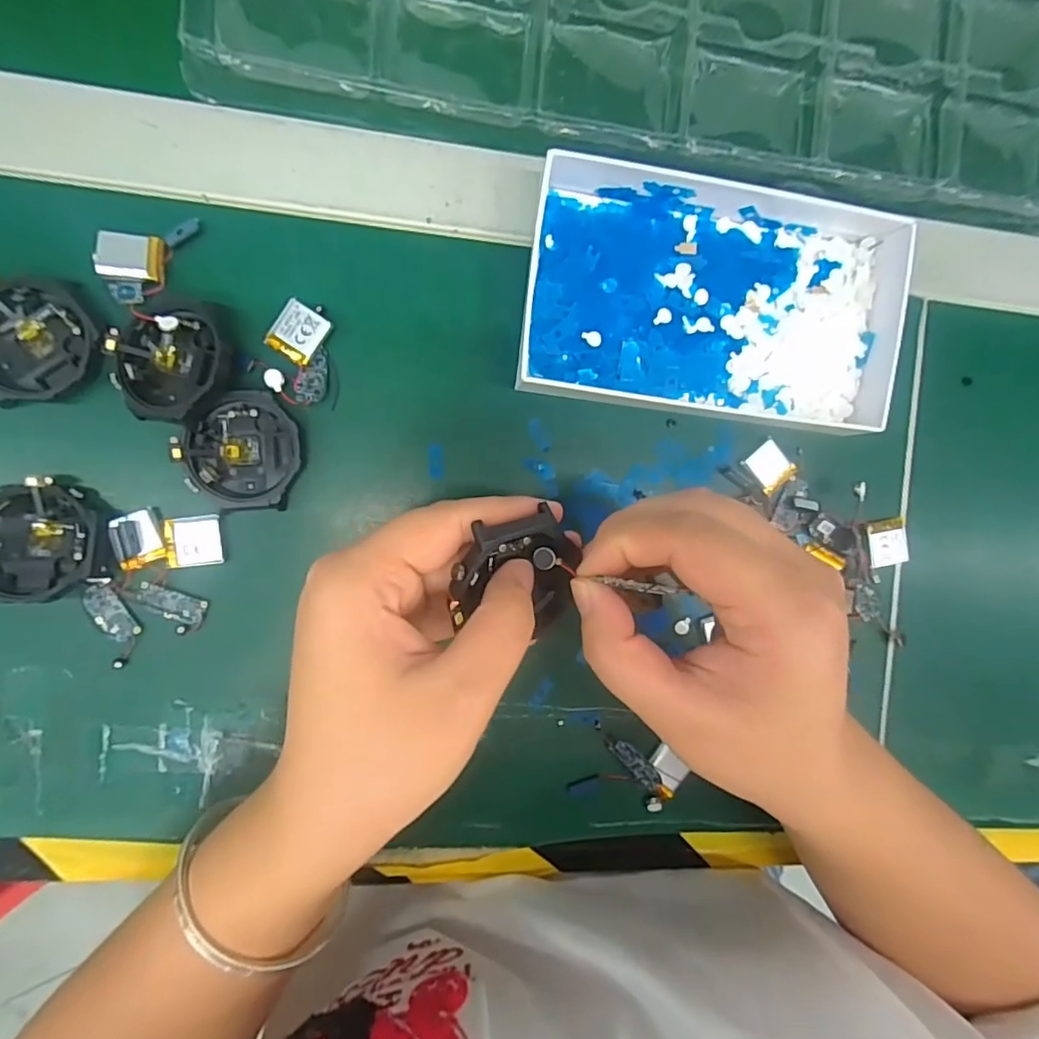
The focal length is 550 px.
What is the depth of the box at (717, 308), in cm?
25.9
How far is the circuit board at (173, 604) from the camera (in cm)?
24.2
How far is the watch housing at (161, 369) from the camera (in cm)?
23.1
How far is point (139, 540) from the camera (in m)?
0.232
